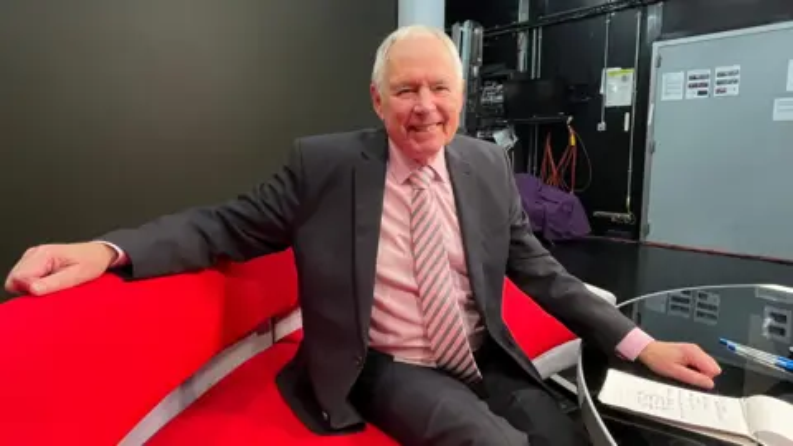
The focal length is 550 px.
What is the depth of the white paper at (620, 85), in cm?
530.5
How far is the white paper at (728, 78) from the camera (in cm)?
462.9
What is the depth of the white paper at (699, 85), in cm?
480.9
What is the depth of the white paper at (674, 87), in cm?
496.5
